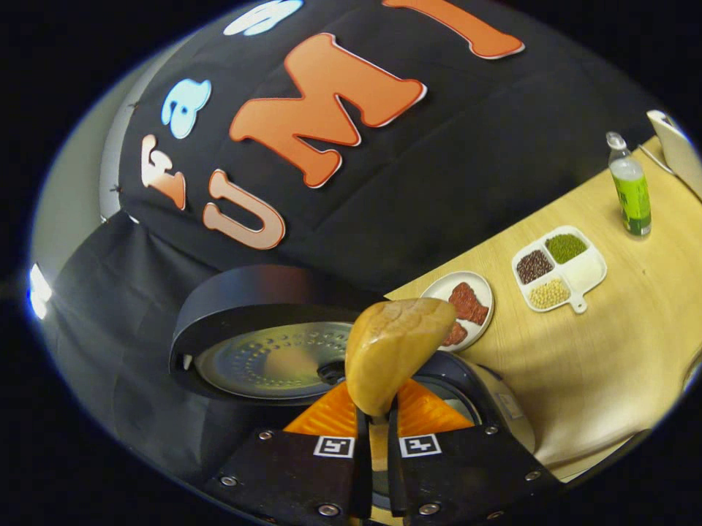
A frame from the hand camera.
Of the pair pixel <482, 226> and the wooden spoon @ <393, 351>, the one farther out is pixel <482, 226>.
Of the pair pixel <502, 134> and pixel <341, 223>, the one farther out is pixel <341, 223>.
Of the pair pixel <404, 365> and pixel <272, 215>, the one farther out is pixel <272, 215>.
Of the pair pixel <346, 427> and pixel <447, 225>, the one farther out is pixel <447, 225>.
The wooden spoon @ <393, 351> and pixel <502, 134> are forty-eight centimetres apart.
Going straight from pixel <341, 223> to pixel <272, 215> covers nineteen centimetres.
